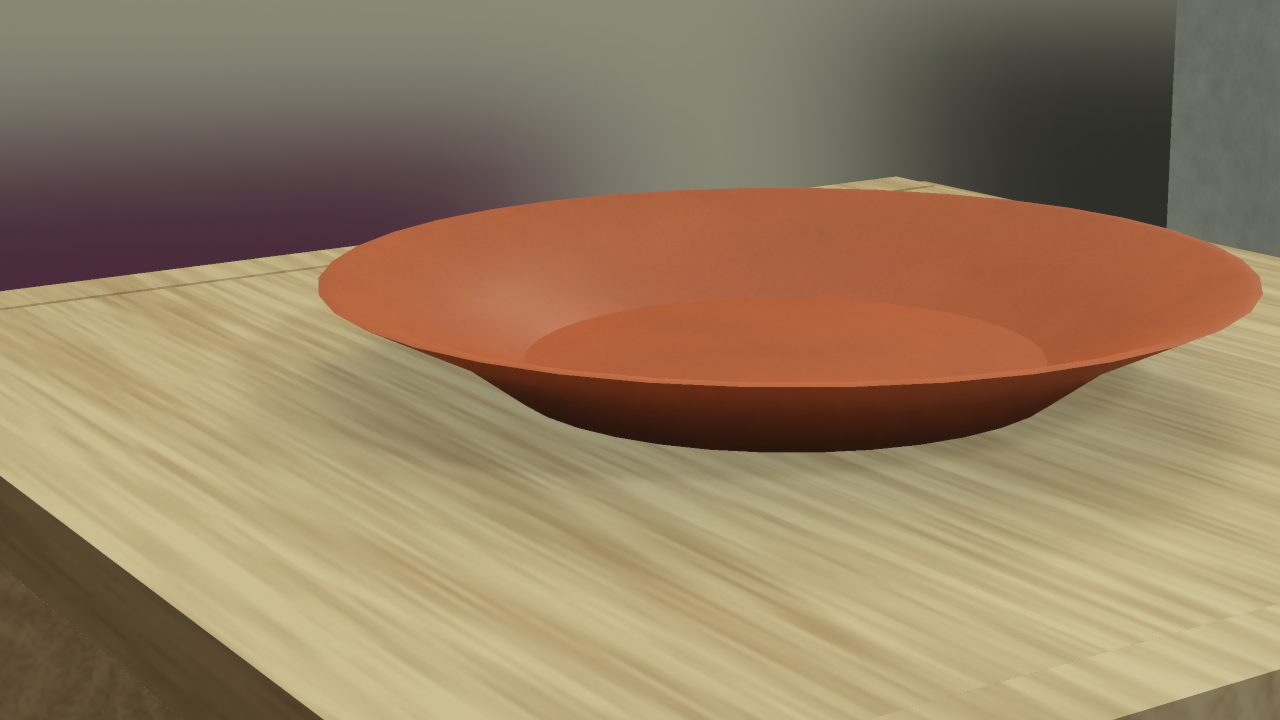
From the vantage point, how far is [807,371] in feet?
1.466

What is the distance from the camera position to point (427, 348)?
0.395m

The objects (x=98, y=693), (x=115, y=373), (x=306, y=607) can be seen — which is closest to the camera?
(x=306, y=607)

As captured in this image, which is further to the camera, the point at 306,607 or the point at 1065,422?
the point at 1065,422

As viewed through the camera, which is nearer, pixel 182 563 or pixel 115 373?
pixel 182 563

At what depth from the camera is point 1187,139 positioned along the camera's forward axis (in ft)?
18.483

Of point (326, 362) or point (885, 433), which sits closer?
point (885, 433)

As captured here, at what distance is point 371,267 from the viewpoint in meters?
0.469

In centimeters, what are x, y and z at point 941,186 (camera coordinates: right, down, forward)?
(8.6, -4.9, 66.4)

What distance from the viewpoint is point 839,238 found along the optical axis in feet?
1.720

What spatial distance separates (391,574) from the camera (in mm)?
349

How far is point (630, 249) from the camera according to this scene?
0.518m

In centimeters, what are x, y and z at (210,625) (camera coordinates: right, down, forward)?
(-6.0, 3.7, 32.8)

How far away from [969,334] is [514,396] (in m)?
0.102

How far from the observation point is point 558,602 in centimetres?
33.6

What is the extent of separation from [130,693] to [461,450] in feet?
0.606

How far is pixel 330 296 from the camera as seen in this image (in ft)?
1.427

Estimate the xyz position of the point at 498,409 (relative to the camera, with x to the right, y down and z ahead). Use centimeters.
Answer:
(-2.6, 0.9, 43.8)

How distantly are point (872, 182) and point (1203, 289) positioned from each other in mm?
227

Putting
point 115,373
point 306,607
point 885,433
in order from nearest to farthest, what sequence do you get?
point 306,607 → point 885,433 → point 115,373

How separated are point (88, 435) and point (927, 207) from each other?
0.659 ft

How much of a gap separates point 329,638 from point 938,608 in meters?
0.086

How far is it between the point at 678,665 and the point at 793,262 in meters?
0.218
